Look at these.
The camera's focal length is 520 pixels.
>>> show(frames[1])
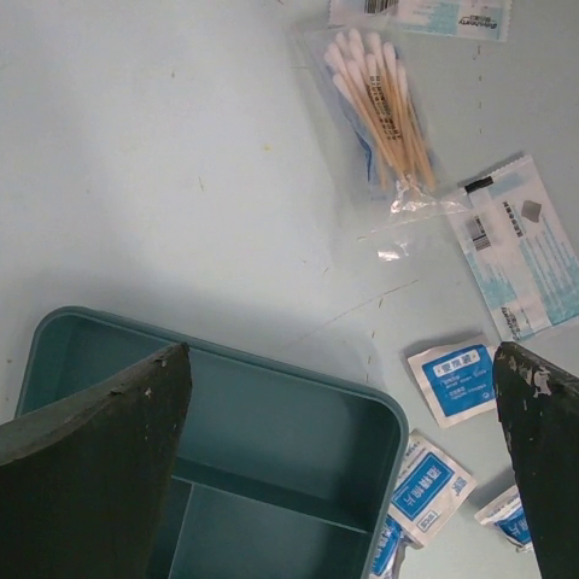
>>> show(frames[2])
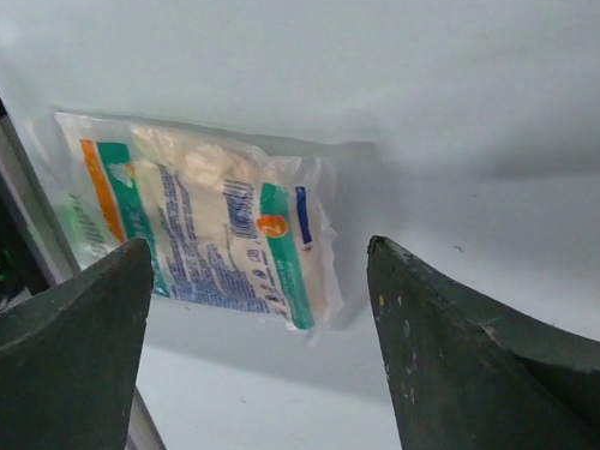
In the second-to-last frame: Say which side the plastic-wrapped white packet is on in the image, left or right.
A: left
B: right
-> B
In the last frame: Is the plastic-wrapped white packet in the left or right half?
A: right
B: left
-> B
